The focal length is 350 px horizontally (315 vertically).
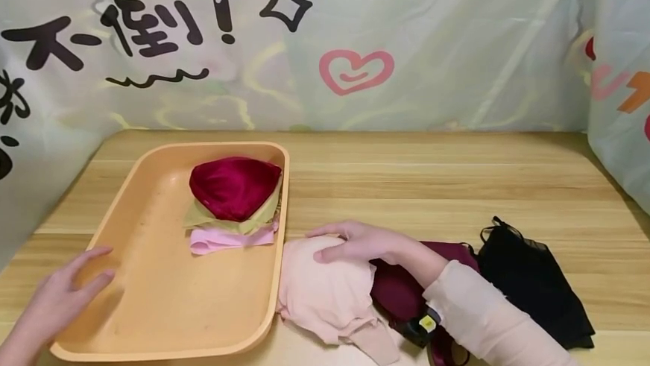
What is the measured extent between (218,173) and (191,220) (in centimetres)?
8.9

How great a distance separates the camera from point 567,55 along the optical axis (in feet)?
1.731

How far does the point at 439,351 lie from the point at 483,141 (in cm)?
45.1

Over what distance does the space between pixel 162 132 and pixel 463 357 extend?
0.699 meters

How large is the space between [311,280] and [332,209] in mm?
173

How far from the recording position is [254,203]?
517 millimetres

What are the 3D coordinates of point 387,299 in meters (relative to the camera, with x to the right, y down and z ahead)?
(0.078, 0.159, 0.446)

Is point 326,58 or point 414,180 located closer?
point 326,58

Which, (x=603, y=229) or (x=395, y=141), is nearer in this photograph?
(x=603, y=229)

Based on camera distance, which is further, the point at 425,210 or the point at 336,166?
the point at 336,166

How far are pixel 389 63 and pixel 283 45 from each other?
0.169 m

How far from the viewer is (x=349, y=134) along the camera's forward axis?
0.716m

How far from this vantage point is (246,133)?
0.727 m

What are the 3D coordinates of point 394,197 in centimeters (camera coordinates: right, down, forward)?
(11.8, 2.7, 59.2)

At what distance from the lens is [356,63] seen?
0.539m

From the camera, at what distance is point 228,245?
0.535 metres

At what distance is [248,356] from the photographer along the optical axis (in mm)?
441

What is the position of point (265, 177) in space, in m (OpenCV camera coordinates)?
(-0.093, -0.011, 0.552)

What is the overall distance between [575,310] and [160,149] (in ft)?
2.154

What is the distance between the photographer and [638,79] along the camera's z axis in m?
0.481

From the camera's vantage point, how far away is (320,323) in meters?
0.431
